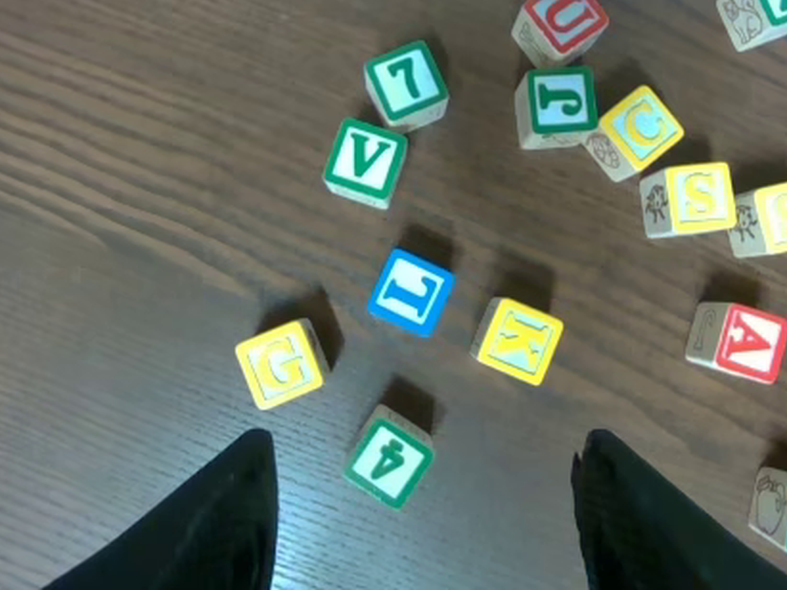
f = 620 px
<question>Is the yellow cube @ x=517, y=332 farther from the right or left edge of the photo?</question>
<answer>Left</answer>
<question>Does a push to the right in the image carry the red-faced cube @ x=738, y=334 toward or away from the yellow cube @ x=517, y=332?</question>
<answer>Away from</answer>
